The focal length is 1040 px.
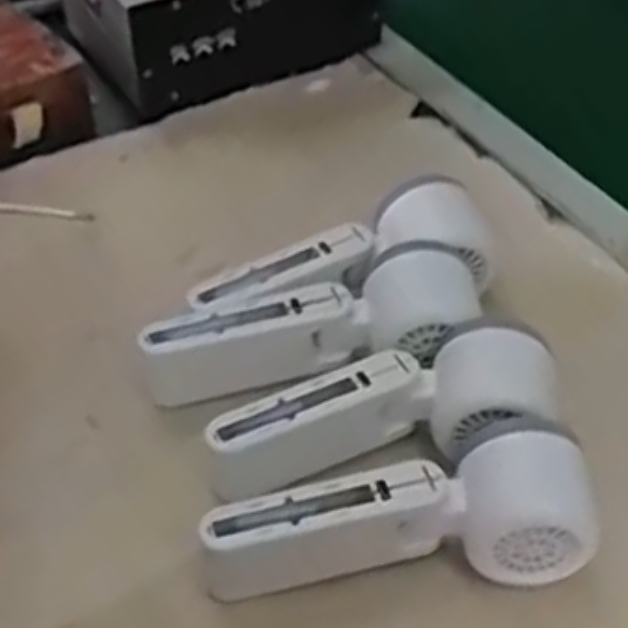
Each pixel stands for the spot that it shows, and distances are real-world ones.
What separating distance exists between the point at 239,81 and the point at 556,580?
399 millimetres

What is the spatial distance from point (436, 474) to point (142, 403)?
0.16 metres

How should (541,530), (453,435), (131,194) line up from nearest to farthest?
(541,530) < (453,435) < (131,194)

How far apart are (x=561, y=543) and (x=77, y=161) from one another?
37.6 centimetres

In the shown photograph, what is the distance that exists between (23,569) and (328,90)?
0.39m

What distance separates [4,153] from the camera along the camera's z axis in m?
0.64

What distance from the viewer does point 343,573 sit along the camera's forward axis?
0.44 meters

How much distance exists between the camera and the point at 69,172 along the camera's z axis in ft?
2.08

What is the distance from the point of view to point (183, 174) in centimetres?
63.4

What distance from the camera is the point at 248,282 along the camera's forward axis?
20.62 inches

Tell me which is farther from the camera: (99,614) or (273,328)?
(273,328)

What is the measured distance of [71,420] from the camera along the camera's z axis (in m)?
0.51

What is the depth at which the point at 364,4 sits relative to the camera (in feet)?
2.31

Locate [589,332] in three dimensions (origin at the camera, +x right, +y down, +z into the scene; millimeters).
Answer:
(152, 10, 561)

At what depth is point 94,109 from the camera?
68.6 cm

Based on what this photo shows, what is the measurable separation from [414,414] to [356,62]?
1.080ft

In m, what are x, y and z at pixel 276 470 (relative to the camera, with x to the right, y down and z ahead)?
(-0.016, 0.071, 0.467)

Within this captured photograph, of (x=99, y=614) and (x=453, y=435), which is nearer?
(x=99, y=614)

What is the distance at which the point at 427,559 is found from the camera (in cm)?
44.5

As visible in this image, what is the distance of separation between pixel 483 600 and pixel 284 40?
1.324 ft

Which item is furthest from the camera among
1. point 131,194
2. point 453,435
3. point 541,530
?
point 131,194

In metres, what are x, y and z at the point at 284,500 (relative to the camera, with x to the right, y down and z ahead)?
(-0.012, 0.077, 0.426)

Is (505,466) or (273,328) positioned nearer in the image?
(505,466)
